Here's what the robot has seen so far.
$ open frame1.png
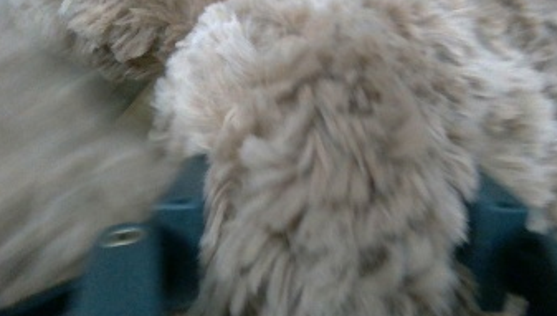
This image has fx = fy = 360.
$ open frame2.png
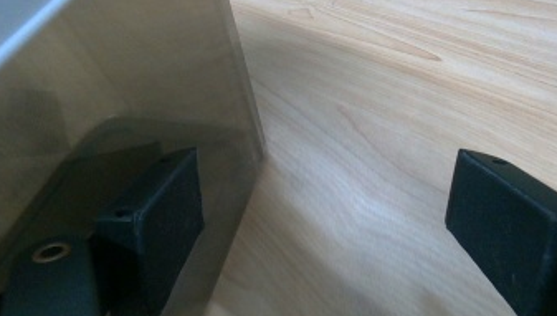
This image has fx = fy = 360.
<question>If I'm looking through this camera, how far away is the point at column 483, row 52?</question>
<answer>Depth: 18.8 cm.</answer>
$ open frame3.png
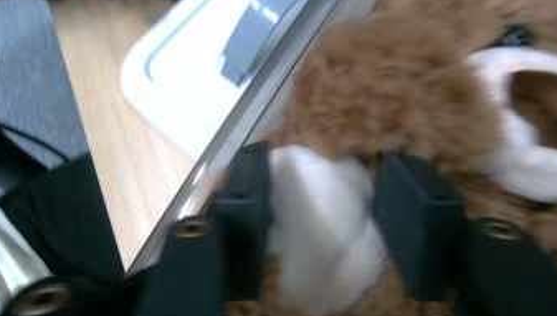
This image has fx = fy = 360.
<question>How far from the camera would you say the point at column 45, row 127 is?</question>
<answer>It's 107.0 cm away.</answer>
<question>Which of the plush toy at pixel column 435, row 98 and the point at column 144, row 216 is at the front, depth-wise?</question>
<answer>The plush toy at pixel column 435, row 98 is nearer the lens.</answer>
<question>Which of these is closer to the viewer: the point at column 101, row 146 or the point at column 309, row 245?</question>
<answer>The point at column 309, row 245 is nearer the lens.</answer>
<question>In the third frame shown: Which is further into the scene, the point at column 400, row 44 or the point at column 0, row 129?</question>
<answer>The farther one is the point at column 0, row 129.</answer>
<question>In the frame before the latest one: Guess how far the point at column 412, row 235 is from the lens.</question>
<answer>It's about 14.0 cm away.</answer>
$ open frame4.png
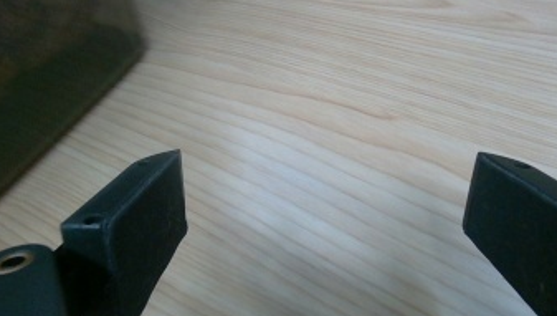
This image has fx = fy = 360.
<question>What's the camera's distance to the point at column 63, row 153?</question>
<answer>Approximately 16.4 cm.</answer>
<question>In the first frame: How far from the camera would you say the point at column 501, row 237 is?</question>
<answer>Estimated at 7.2 cm.</answer>
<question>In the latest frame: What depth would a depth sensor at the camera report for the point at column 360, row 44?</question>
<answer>18.7 cm from the camera.</answer>
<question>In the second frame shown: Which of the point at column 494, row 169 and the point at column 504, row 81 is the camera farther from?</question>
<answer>The farther one is the point at column 504, row 81.</answer>
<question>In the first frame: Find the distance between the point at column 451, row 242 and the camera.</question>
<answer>About 7.6 cm.</answer>
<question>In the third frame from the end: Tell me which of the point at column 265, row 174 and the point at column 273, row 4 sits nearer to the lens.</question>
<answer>The point at column 265, row 174 is closest.</answer>
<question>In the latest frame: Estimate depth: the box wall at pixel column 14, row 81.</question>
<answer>Around 14.8 cm.</answer>
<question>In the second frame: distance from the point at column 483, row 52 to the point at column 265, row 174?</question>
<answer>Around 13.4 cm.</answer>
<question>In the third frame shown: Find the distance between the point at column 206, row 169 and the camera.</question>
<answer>Around 11.6 cm.</answer>
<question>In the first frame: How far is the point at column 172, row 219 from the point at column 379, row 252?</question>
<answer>My estimate is 4.4 cm.</answer>
